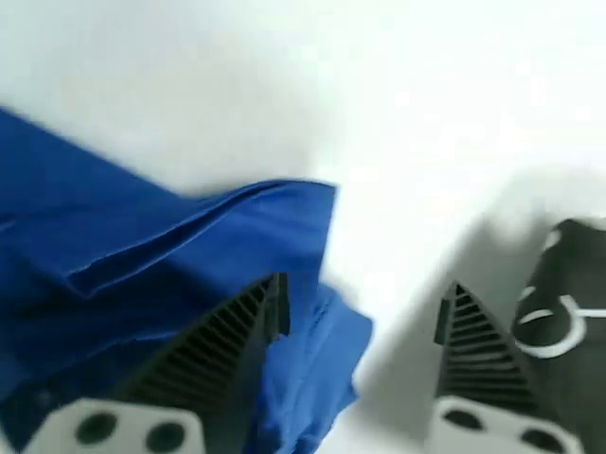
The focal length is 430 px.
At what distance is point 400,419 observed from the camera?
201mm

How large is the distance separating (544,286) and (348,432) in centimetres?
10.9

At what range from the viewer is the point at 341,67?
7.07 inches

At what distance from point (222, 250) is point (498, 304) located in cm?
12.8

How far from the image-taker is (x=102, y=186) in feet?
0.569

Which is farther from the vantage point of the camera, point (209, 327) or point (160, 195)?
point (160, 195)

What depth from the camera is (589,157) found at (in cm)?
19.6

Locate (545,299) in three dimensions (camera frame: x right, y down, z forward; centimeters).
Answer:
(8.6, 2.7, 15.8)

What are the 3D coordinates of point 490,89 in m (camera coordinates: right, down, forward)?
(0.077, -0.060, 0.188)

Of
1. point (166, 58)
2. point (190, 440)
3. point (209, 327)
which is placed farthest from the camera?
point (166, 58)

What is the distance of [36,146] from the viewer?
0.170m

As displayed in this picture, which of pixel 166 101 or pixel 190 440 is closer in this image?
pixel 190 440

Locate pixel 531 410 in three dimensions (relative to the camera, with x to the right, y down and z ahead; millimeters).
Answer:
(42, 35, 81)

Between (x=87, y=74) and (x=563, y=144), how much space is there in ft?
0.671

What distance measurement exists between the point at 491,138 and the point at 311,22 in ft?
0.304

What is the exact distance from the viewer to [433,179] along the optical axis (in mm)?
189

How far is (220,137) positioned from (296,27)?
0.180ft

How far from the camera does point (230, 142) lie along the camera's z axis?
17.8 centimetres

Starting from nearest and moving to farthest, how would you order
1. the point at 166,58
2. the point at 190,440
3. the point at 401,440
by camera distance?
the point at 190,440 → the point at 166,58 → the point at 401,440

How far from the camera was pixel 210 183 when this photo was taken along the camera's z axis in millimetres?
179

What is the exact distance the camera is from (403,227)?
0.623ft

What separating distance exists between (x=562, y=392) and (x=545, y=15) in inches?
6.15

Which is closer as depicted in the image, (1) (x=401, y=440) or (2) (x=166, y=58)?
(2) (x=166, y=58)
